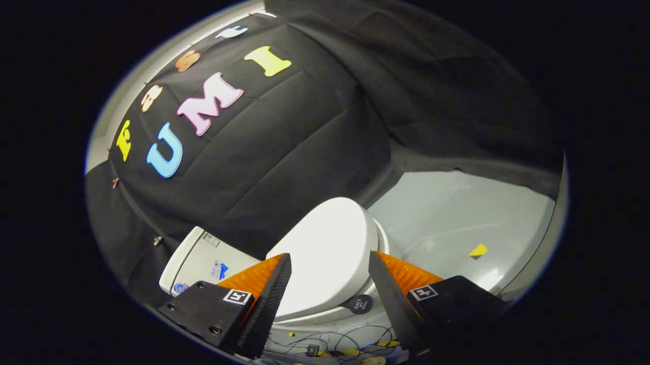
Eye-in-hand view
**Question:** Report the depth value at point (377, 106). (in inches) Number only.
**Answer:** 29.7

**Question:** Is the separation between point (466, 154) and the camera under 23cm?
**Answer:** Nope

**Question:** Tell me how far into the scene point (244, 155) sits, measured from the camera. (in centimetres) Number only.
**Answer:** 71.4

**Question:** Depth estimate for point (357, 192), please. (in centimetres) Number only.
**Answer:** 92.3

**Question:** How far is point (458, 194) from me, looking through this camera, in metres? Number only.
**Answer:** 0.500

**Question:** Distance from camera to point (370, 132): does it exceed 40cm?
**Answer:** Yep

